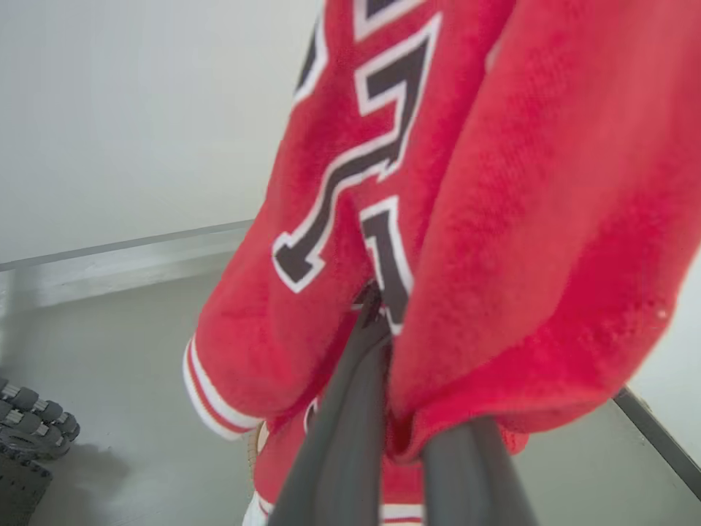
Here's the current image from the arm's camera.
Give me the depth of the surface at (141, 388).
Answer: The surface at (141, 388) sits about 55.3 cm away.
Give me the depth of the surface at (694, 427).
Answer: The surface at (694, 427) sits about 53.1 cm away.
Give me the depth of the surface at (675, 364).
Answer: The surface at (675, 364) sits about 55.6 cm away.
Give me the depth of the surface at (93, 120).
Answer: The surface at (93, 120) sits about 57.1 cm away.
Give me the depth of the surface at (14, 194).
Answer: The surface at (14, 194) sits about 58.7 cm away.
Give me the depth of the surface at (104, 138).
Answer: The surface at (104, 138) sits about 58.9 cm away.
